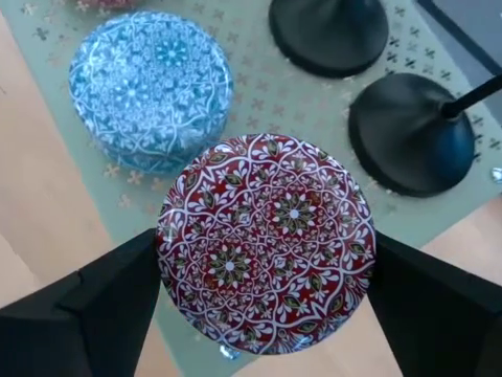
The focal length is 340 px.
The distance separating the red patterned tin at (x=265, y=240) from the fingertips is 0.02 m.
